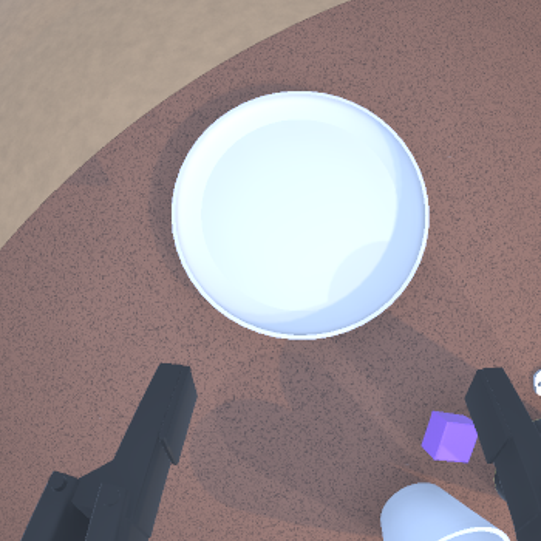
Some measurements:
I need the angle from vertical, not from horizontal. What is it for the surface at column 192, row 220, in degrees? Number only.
67
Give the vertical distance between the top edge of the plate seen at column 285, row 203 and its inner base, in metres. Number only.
0.011
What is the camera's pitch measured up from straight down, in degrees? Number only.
5
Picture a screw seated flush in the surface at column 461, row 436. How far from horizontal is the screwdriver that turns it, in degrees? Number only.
90
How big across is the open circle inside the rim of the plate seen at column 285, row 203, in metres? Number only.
0.153
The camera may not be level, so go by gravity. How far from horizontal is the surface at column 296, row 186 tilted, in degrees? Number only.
0
